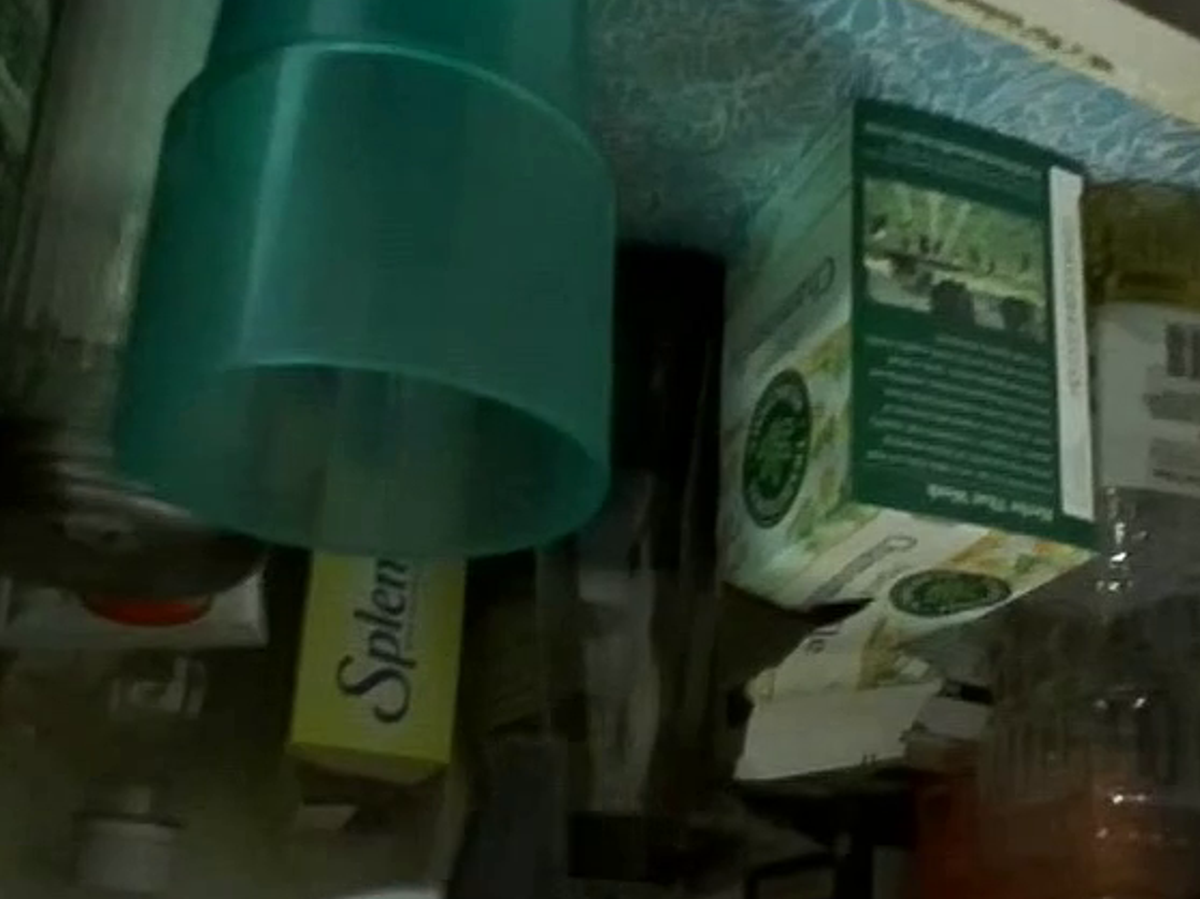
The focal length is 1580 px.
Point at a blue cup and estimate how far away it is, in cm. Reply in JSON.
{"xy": [370, 300], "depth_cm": 24.8}
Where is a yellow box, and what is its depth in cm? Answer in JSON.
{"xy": [379, 657], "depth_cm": 47.1}
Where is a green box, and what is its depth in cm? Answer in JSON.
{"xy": [970, 321], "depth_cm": 38.6}
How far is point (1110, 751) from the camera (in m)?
0.390
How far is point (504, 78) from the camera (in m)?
0.271
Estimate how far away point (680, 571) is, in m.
0.441
